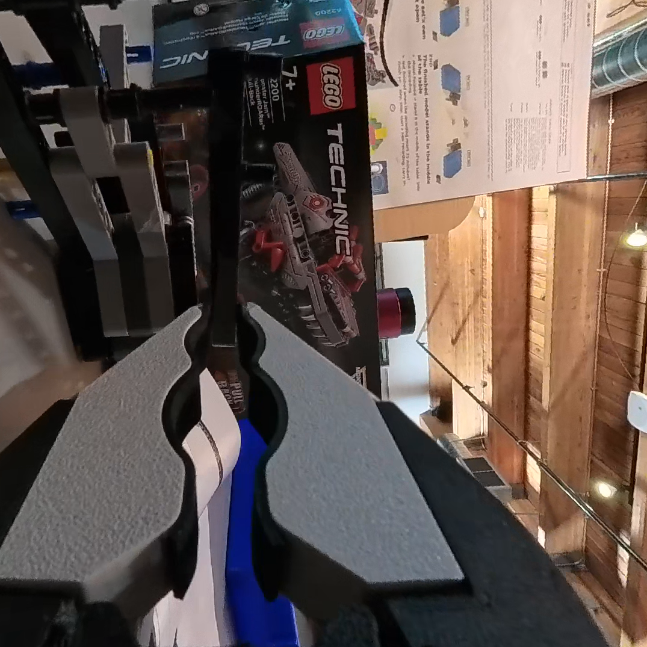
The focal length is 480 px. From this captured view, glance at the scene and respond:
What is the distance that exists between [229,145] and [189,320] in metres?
0.044

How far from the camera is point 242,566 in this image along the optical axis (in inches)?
14.08

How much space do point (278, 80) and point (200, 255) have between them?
0.124 m

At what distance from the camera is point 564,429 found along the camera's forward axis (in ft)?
16.514

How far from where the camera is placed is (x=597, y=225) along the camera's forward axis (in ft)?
15.283

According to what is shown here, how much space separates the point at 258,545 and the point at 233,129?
0.093 meters

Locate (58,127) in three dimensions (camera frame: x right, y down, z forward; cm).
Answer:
(-8.8, -6.4, 14.6)

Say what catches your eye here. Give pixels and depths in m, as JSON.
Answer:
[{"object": "dark set box", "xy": [310, 174], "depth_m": 0.348}, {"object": "wooden board", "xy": [436, 219], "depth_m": 0.558}]

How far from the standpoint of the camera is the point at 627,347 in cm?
451.4

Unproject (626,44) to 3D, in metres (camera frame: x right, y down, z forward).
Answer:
(1.471, -1.422, 2.981)

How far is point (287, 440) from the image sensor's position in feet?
0.277

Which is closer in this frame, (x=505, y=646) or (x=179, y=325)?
(x=505, y=646)

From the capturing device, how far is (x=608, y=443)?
4.692m

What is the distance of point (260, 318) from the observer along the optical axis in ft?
0.398

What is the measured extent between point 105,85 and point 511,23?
1.920 feet

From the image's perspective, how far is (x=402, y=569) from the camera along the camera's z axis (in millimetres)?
67
